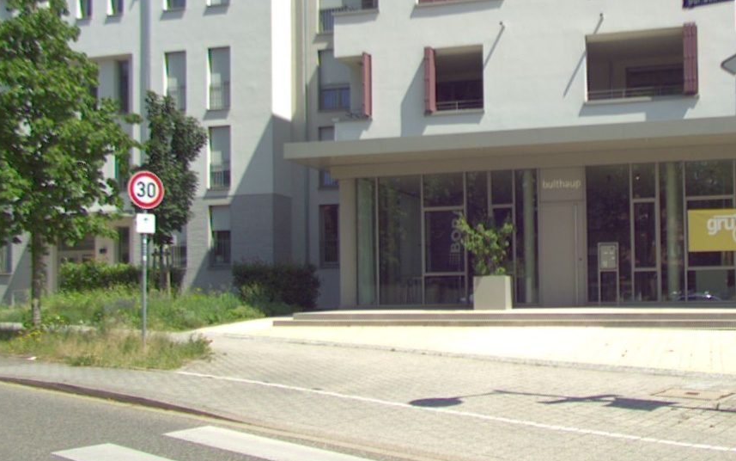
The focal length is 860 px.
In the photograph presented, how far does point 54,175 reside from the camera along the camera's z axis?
16.1 metres

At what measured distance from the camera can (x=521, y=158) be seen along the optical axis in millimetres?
21638

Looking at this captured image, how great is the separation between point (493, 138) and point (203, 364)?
991 cm

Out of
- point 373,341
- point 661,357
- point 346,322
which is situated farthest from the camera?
point 346,322

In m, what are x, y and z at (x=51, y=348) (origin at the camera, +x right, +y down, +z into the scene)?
(-5.22, 1.94, 15.18)

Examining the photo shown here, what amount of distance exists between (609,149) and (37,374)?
1378 centimetres

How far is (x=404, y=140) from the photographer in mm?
21343

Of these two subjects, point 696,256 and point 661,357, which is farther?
point 696,256

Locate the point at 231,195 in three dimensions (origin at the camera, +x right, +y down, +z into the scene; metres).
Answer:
(-4.87, -1.23, 32.43)

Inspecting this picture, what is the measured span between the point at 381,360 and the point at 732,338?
6.64 metres

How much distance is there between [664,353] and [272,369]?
20.1ft

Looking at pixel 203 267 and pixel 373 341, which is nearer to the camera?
pixel 373 341

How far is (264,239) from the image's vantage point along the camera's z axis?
1251 inches

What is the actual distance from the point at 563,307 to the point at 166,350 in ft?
35.3

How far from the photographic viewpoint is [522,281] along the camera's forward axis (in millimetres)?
22227

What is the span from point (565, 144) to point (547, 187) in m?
1.87

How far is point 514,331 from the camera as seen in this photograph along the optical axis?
57.6 ft

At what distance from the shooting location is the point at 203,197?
1294 inches

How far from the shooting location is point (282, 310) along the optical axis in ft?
81.1

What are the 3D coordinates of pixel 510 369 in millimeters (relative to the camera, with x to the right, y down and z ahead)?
(2051, 1926, 12071)

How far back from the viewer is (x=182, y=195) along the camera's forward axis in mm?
26372

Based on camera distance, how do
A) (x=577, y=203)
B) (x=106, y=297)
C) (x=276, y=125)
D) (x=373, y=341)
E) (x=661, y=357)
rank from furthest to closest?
(x=276, y=125) → (x=106, y=297) → (x=577, y=203) → (x=373, y=341) → (x=661, y=357)

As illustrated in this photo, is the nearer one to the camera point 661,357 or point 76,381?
point 76,381
